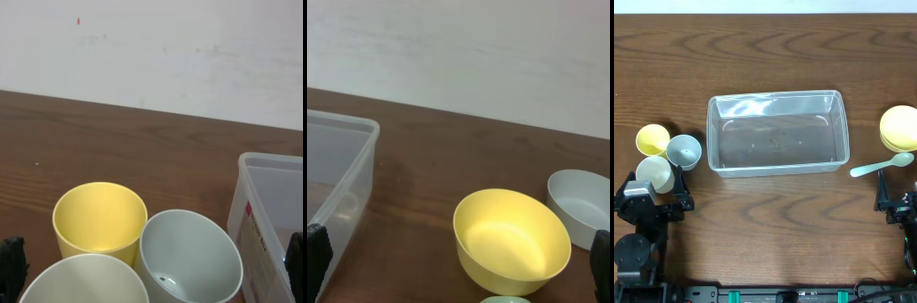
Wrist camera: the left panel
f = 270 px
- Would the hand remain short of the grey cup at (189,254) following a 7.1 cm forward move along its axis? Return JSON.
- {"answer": true}
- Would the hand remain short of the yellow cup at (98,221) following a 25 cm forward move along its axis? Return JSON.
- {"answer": false}
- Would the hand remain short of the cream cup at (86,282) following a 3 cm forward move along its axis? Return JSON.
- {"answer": true}
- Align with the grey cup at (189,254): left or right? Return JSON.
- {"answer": "right"}
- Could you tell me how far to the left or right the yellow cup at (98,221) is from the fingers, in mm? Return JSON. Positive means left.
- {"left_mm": 50}
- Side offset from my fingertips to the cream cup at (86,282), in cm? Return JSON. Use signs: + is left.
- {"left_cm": 4.4}
